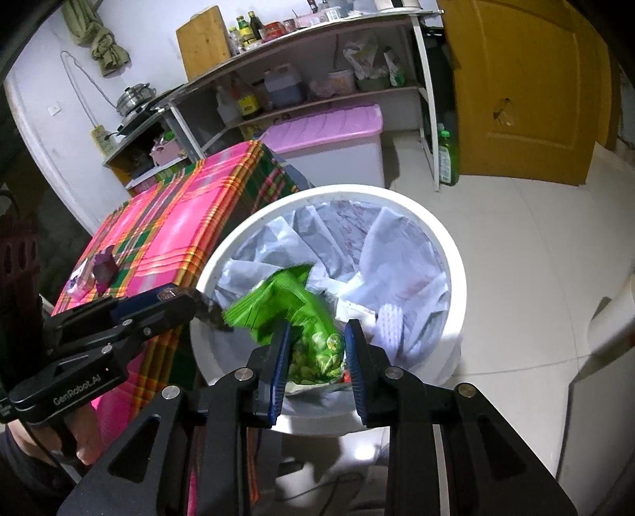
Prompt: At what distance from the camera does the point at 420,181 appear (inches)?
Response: 37.8 inches

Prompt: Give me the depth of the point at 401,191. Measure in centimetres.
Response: 95.7 centimetres

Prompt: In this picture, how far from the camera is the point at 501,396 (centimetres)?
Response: 41.1 centimetres

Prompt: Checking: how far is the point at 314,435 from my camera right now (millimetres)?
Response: 125 millimetres

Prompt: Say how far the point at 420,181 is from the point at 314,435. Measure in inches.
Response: 42.0 inches

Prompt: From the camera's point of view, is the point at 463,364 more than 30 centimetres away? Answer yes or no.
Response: yes

